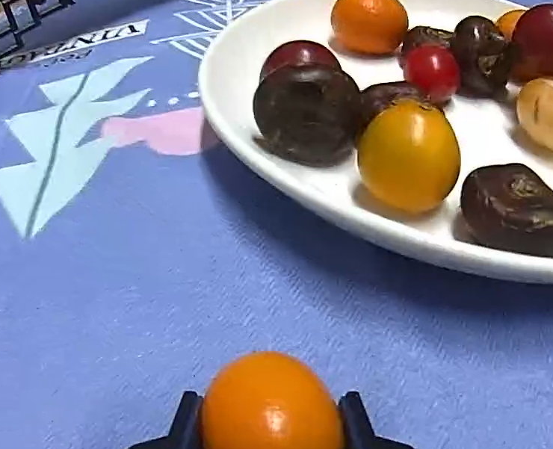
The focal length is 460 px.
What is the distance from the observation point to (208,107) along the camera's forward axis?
17.3 centimetres

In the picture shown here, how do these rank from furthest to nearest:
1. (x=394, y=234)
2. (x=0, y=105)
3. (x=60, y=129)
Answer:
(x=0, y=105), (x=60, y=129), (x=394, y=234)

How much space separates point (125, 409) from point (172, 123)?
150 millimetres

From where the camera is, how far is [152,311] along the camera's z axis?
15.5 centimetres

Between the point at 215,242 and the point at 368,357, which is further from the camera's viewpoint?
the point at 215,242

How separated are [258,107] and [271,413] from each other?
0.117m

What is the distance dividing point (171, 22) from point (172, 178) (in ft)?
0.700

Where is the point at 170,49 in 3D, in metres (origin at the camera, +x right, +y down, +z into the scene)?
(-0.074, -0.126, 0.305)

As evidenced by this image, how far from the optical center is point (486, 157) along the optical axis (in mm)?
191

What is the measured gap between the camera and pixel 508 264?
0.114 metres

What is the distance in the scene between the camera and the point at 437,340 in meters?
0.139

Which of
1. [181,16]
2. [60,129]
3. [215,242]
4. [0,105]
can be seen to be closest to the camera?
[215,242]

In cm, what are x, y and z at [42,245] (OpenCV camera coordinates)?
(-10.3, 0.6, 18.4)

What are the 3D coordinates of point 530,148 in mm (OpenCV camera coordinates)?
(121, -40, 194)

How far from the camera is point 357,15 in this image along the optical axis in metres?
0.239

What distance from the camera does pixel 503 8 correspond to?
268 mm

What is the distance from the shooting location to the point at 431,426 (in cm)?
11.9

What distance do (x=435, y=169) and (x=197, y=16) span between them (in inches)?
11.20

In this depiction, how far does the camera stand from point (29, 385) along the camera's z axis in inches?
5.39

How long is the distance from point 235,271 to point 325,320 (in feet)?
0.125

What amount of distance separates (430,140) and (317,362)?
0.081 metres

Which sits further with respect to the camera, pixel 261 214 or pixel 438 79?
pixel 438 79

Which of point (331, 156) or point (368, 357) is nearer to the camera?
point (368, 357)
